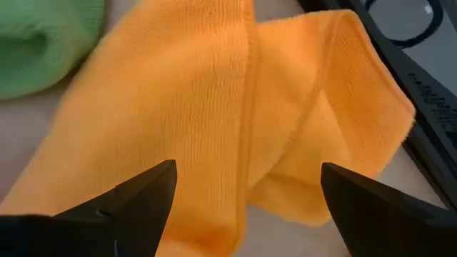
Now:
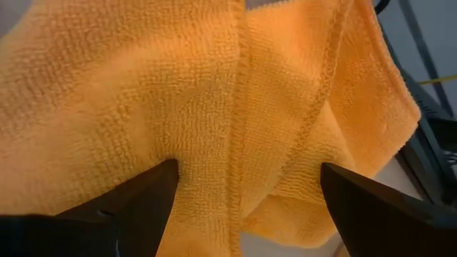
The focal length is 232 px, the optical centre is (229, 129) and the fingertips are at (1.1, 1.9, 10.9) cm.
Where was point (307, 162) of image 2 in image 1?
[305, 146]
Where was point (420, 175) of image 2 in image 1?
[432, 169]
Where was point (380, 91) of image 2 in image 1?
[374, 87]
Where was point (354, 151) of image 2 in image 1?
[352, 140]
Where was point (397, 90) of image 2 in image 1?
[389, 87]
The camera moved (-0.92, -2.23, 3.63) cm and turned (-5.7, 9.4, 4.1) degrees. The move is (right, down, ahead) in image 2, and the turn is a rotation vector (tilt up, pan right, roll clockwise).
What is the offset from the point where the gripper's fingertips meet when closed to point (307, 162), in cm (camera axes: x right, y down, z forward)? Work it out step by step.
Same point in image 1: (305, 146)
Lens distortion: small
Corrected for the turn = (305, 146) rotated by (5.7, -9.4, -4.1) degrees = (265, 119)
Parallax in y = 119 − 162 = -43 px
Pixels from centre = 119 − 129 = -10 px
Depth = (focal length × move down − pixels from centre × move ahead) / parallax = (232 × (-2.23) − (-10) × 3.63) / (-43) = (-517.36 − (-36.3)) / (-43) = -481.06 / (-43) = 11.2 cm
Right of the camera = (x − centre x) × depth / focal length = (307 − 229) × 11.2 / 232 = 3.8 cm
Down from the camera = (y − centre y) × depth / focal length = (162 − 129) × 11.2 / 232 = 1.6 cm
From the fingertips = (right, down, depth) − fingertips = (3.8, 1.6, 11.2) − (1.1, 1.9, 10.9) = (2.7, -0.3, 0.3) cm
Between the fingers? maybe
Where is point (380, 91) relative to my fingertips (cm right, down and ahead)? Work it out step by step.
Same point in image 1: (374, 87)
Lens distortion: small
Corrected for the turn = (374, 87) rotated by (5.7, -9.4, -4.1) degrees = (324, 59)
Parallax in x = 324 − 380 = -56 px
Pixels from centre = 324 − 229 = 95 px
Depth = (focal length × move right − pixels from centre × move ahead) / parallax = (232 × (-0.92) − 95 × 3.63) / (-56) = (-213.44 − 344.85) / (-56) = -558.29 / (-56) = 10.0 cm
Right of the camera = (x − centre x) × depth / focal length = (380 − 229) × 10.0 / 232 = 6.5 cm
Down from the camera = (y − centre y) × depth / focal length = (91 − 129) × 10.0 / 232 = -1.6 cm
From the fingertips = (right, down, depth) − fingertips = (6.5, -1.6, 10.0) − (1.1, 1.9, 10.9) = (5.4, -3.5, -0.9) cm
Between the fingers? no
